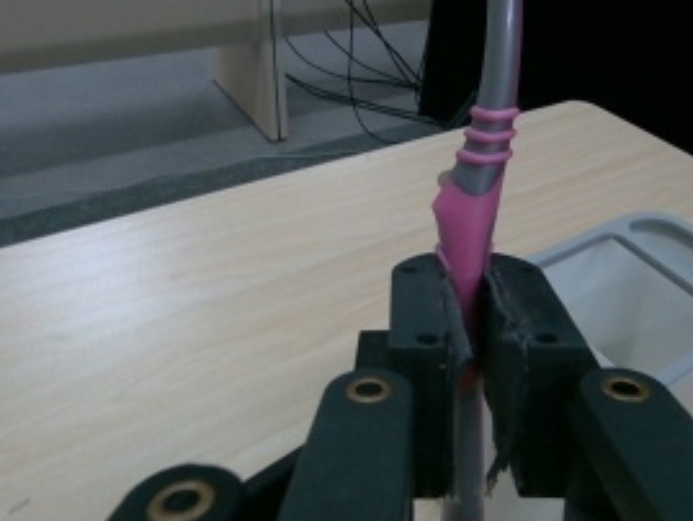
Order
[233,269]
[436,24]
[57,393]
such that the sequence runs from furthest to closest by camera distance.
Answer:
[436,24]
[233,269]
[57,393]

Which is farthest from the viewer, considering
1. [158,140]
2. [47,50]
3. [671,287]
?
[158,140]

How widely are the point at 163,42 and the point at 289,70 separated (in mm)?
677

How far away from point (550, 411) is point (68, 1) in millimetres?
1534

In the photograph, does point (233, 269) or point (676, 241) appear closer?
point (676, 241)

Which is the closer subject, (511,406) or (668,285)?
(511,406)

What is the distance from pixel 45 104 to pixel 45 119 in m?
0.108

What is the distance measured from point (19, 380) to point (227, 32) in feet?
4.526

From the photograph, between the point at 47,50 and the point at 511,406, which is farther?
the point at 47,50

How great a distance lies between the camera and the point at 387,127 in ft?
6.019

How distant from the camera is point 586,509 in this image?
6.9 cm

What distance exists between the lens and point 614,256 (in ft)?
0.842

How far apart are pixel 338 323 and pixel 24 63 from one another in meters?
1.329

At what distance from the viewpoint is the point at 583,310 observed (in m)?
0.282

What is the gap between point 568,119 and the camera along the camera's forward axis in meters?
0.591

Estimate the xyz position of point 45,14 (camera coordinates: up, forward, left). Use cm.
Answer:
(54.5, 132.5, 65.9)

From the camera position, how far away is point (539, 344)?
0.241 ft

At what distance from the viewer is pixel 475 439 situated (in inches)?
3.60

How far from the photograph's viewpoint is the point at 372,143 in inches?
69.65

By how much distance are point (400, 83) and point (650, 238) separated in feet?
6.279

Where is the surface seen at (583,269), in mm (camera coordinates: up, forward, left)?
(-4, 259, -115)

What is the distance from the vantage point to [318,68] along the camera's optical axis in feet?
6.845

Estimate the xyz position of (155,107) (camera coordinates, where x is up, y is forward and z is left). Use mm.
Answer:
(502, 1919, 614)
